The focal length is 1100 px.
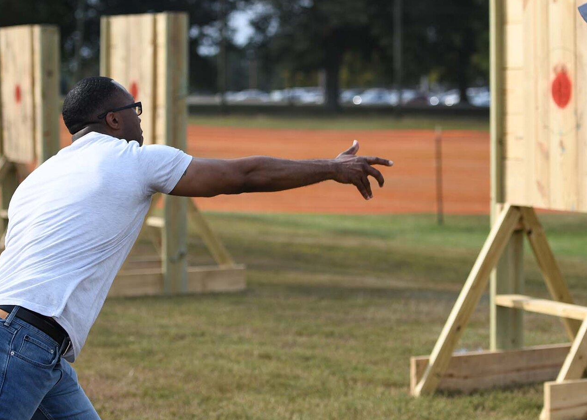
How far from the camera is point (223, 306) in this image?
1036cm

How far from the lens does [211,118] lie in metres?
50.6

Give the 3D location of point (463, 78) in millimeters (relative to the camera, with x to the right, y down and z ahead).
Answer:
(8762, -6742, 56199)

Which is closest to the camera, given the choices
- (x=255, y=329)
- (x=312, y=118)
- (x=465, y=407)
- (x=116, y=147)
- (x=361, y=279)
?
(x=116, y=147)

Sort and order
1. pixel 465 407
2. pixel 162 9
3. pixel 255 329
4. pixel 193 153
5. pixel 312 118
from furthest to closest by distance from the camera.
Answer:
pixel 162 9
pixel 312 118
pixel 193 153
pixel 255 329
pixel 465 407

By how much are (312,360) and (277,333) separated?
1054 millimetres

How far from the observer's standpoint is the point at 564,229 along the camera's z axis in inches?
690

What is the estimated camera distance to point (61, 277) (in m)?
3.56

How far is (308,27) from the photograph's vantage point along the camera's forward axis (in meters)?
53.3

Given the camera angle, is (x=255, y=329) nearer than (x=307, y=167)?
No

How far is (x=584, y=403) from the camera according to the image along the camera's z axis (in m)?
6.53

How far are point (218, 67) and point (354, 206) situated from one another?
39.6m

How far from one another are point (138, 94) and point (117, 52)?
638 mm

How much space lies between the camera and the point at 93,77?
12.2ft

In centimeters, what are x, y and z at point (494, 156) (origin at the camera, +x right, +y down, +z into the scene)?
(138, -37, 754)

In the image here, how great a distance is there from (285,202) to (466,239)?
5.59 metres

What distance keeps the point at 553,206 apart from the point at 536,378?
129 cm

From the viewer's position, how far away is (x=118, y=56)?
37.7ft

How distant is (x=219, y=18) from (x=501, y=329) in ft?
168

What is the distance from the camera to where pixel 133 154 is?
12.1 feet

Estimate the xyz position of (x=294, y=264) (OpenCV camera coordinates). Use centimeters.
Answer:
(2, 65, 1322)

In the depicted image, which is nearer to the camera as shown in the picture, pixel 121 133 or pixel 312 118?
pixel 121 133

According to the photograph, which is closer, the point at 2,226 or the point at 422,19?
the point at 2,226
